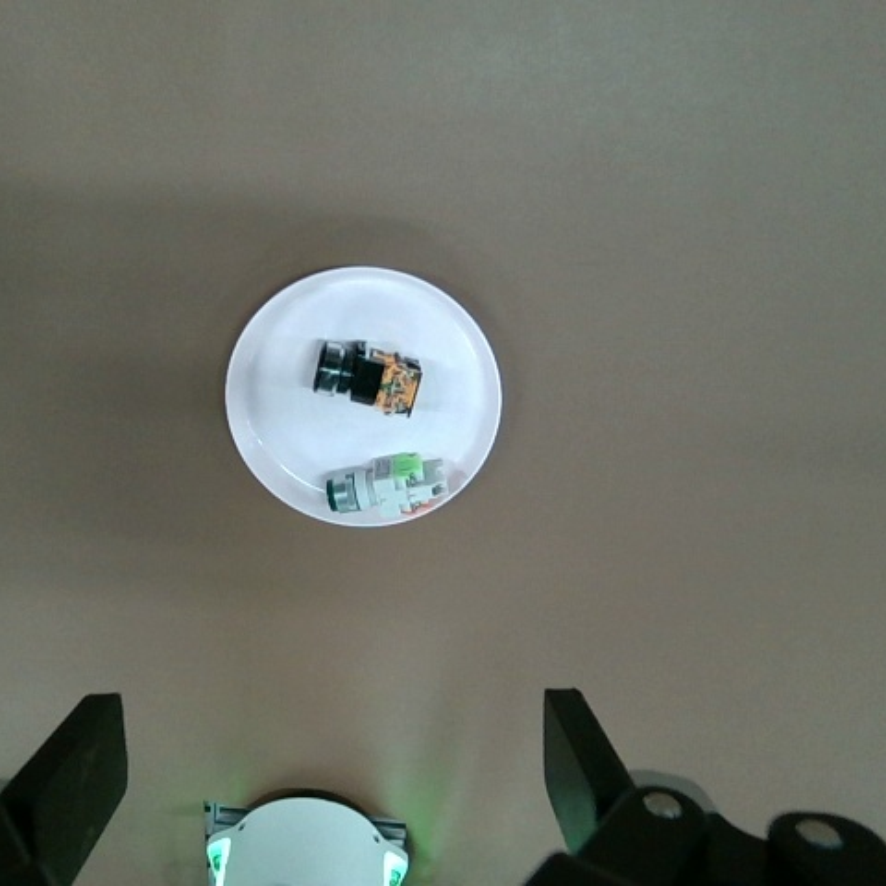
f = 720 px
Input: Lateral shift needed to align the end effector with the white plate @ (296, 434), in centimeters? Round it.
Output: 5 cm left
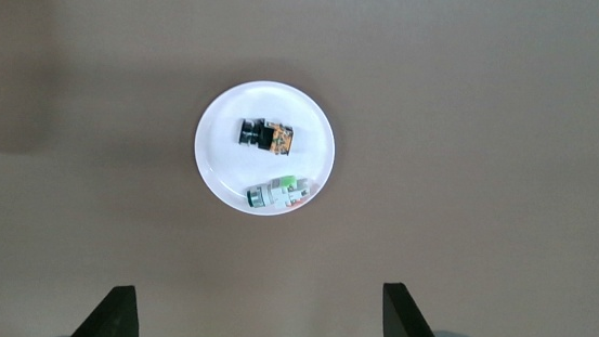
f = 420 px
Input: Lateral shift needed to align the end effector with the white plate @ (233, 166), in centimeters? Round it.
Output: 6 cm left
